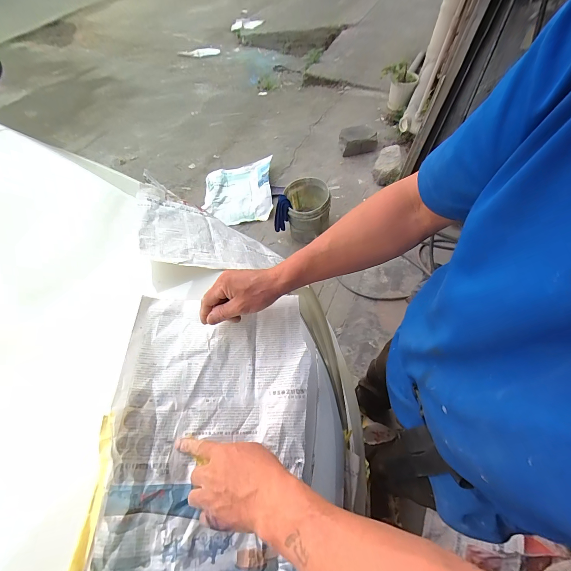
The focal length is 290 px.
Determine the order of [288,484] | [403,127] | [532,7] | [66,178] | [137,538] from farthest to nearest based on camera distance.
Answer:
1. [403,127]
2. [532,7]
3. [66,178]
4. [137,538]
5. [288,484]

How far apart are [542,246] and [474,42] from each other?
146.2 centimetres

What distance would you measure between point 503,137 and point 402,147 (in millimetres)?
2312

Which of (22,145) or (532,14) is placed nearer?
(22,145)

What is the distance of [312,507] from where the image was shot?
0.907ft

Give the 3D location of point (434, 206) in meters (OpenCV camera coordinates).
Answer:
(0.178, -0.094, 0.351)

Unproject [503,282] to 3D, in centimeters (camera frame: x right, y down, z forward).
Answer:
(17.3, -0.2, 23.2)

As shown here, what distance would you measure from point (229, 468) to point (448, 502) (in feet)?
1.025

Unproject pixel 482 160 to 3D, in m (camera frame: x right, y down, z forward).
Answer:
(0.184, -0.117, 0.274)

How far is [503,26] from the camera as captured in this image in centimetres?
109.2

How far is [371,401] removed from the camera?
3.748 feet

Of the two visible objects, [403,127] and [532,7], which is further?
[403,127]

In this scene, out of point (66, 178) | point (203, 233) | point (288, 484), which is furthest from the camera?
point (66, 178)

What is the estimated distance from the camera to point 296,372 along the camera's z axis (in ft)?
1.470

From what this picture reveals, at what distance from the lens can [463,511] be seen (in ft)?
1.278

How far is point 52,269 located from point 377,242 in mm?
987

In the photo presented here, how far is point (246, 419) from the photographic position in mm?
433

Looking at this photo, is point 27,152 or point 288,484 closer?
point 288,484

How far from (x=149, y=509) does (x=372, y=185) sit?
198.6 centimetres

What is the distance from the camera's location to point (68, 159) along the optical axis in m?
0.666

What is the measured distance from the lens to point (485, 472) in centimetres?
27.4

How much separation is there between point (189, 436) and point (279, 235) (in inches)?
55.99

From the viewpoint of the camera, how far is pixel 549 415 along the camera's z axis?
0.199 m
